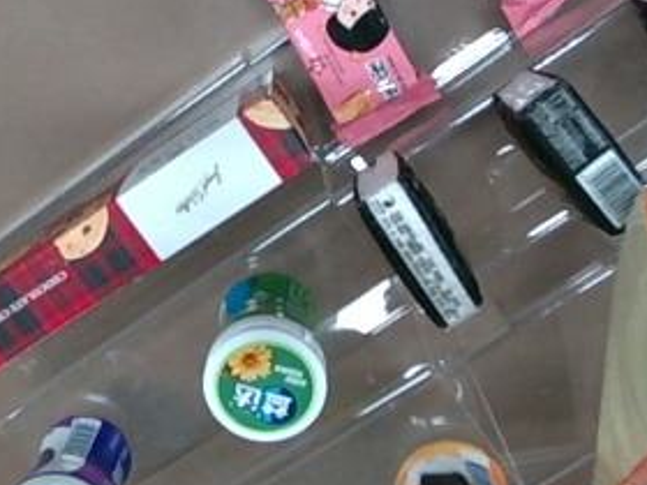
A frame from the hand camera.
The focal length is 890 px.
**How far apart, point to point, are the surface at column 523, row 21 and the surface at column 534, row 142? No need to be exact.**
approximately 10 centimetres

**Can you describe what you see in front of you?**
I see a clear plastic rack holding packaged snacks, including a long plaid box, a pink packet, two dark packages and some round-lidded containers.

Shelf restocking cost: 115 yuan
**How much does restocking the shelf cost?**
115 yuan

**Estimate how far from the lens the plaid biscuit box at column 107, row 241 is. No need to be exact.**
approximately 44 centimetres

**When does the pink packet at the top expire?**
I can't tell from the photo.

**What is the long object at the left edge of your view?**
A red plaid cookie box

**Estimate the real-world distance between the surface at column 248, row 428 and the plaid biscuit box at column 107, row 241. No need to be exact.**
approximately 12 centimetres

